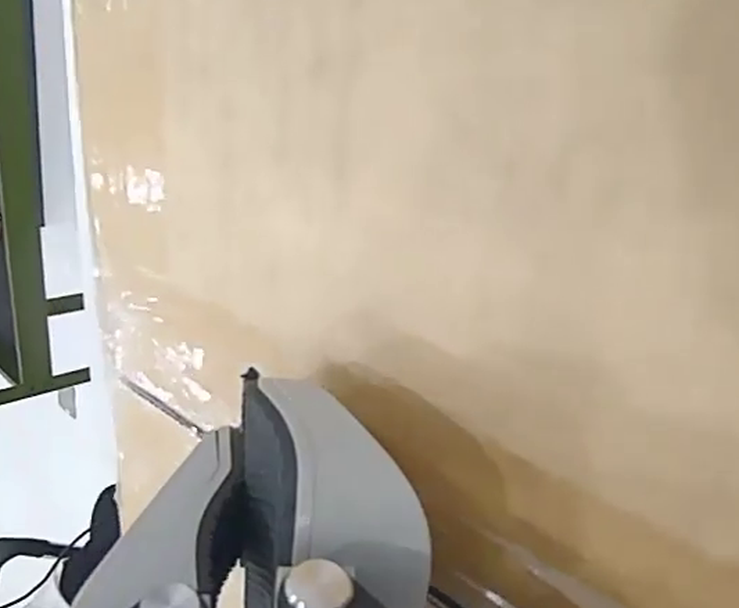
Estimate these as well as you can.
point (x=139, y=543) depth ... 9.1 cm.
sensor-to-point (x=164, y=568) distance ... 8.5 cm.
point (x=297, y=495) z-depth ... 9.6 cm.
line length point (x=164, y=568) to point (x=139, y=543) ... 0.8 cm.
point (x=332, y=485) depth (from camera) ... 9.8 cm.
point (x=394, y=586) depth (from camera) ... 9.6 cm.
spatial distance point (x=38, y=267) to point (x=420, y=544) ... 103.9 cm.
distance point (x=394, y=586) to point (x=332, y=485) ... 1.8 cm.
